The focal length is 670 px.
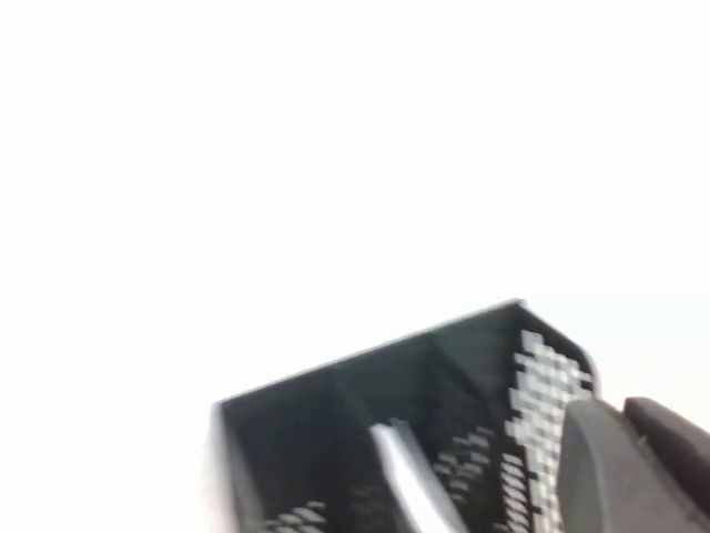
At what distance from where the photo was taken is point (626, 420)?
100mm

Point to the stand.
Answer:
(310, 444)

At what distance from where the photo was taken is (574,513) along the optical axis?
0.103 metres

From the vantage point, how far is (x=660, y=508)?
7.5 centimetres

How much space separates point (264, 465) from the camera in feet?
1.682

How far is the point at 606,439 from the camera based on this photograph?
0.305 feet

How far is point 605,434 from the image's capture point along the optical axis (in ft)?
0.311
